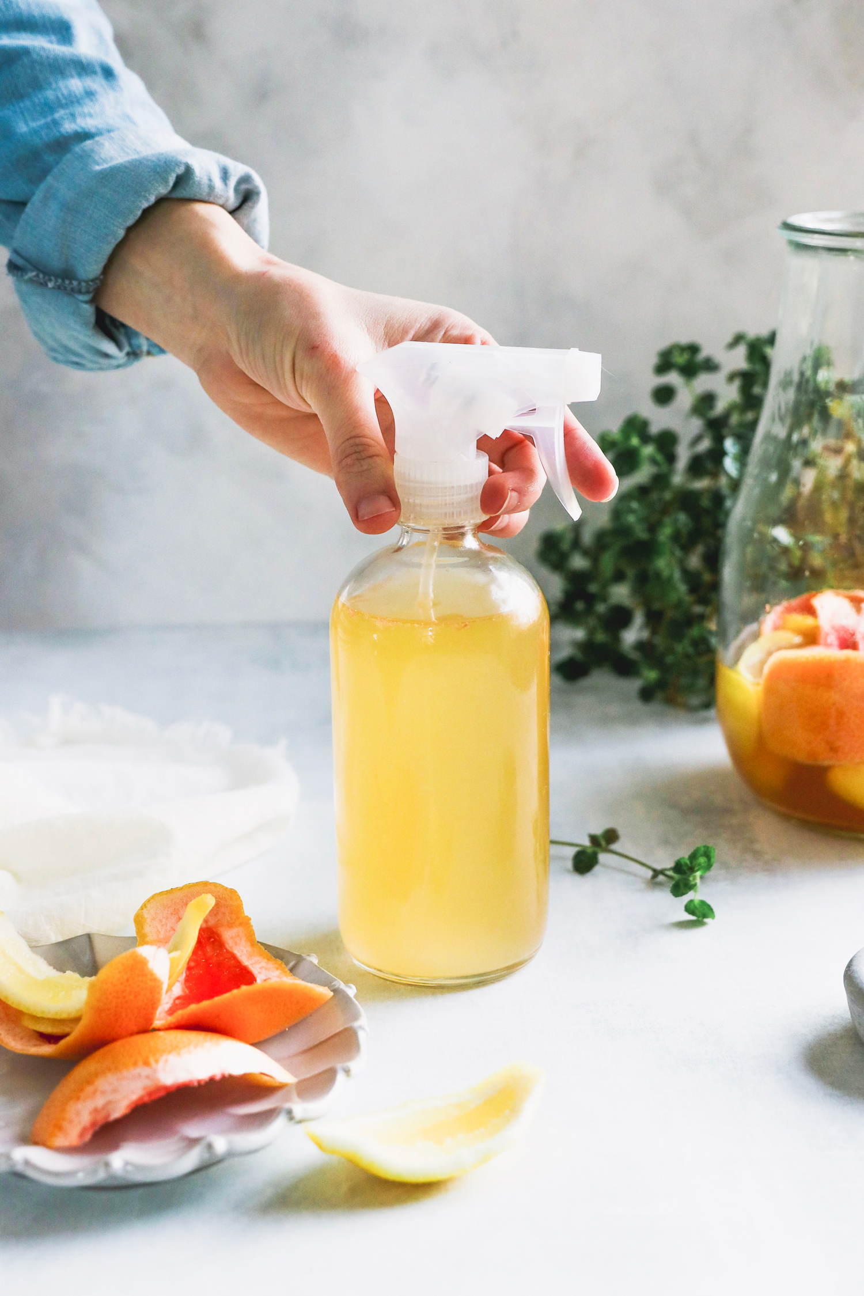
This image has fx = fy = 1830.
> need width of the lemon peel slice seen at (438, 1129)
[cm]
3.1 cm.
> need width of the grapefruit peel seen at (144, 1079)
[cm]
5.1 cm.
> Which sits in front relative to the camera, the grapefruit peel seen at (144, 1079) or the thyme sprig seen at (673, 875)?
The grapefruit peel.
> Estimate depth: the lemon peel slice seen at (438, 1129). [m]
0.672 m.
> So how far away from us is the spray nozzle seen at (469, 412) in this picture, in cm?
71.1 cm.
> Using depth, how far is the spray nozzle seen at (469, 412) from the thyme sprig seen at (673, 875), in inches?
10.6 in.
